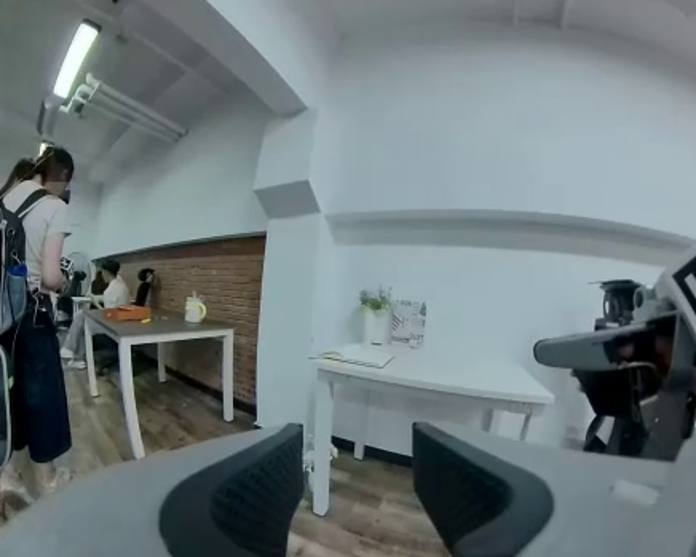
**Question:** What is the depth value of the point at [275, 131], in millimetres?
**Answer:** I'd estimate 1465 mm.

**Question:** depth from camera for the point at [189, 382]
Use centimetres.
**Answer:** Roughly 211.4 cm.

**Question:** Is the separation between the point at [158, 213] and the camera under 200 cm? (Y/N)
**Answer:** N

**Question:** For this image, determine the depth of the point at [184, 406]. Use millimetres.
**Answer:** Roughly 1685 mm.

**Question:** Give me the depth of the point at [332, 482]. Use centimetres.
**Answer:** Estimated at 103.0 cm.

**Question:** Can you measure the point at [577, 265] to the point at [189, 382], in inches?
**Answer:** Around 129.7 in.

